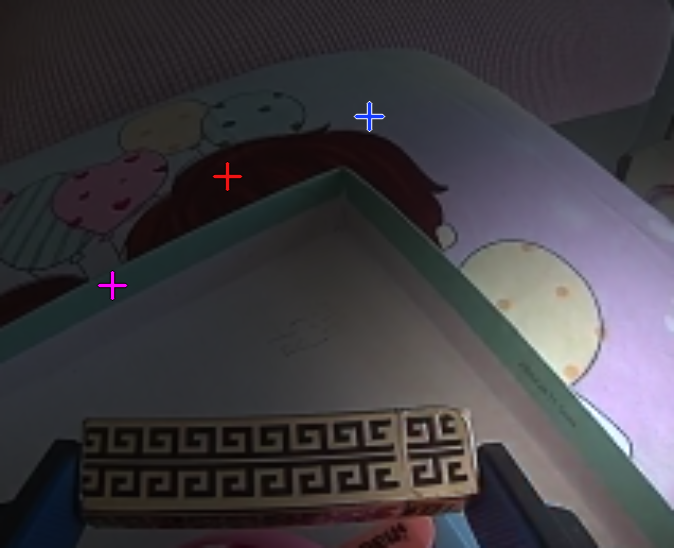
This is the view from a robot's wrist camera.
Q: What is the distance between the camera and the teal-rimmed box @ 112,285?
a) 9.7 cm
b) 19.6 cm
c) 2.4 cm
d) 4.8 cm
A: b
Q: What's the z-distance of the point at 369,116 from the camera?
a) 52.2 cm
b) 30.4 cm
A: b
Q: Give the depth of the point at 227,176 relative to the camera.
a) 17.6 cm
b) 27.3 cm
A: b
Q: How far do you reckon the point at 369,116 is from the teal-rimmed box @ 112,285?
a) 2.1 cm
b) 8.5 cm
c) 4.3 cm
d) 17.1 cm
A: d
